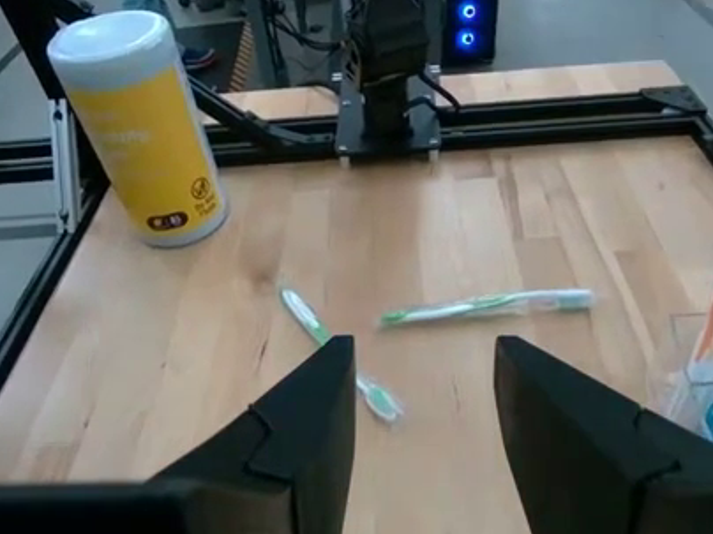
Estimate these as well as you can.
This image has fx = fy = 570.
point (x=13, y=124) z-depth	261.2 centimeters
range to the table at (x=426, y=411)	44.7 centimeters
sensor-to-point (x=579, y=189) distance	61.7 centimeters
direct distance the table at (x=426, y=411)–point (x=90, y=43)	42.0 centimeters
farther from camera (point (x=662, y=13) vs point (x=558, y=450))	Point (x=662, y=13)
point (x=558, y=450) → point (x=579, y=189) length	59.2 centimeters
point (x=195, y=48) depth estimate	288.5 centimeters
